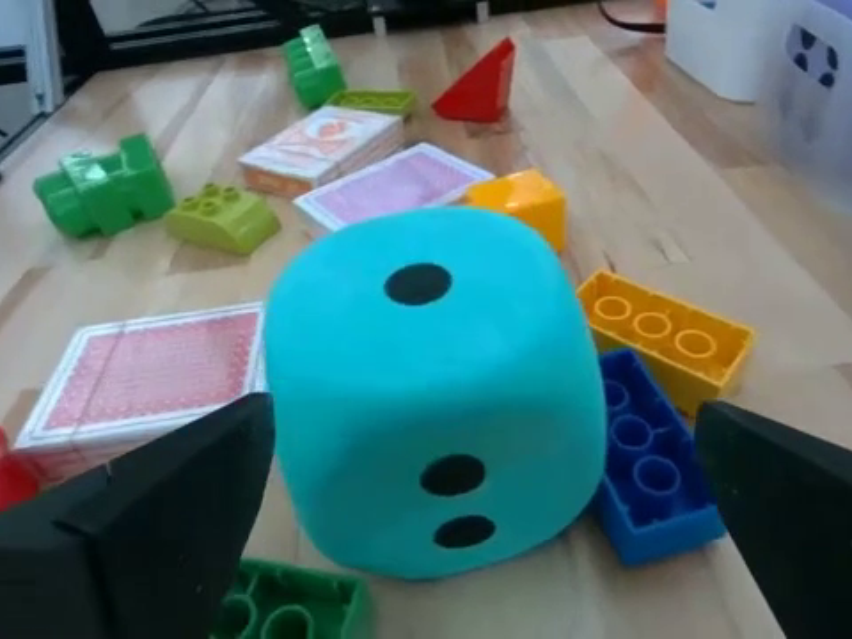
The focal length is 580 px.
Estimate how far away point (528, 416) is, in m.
0.126
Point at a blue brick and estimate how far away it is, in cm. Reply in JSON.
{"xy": [643, 465], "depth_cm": 16.6}
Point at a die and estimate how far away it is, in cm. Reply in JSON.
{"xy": [432, 400], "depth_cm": 12.0}
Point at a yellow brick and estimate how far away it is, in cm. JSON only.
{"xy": [666, 334], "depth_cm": 20.4}
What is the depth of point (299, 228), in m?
0.326
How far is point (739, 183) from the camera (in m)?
0.315
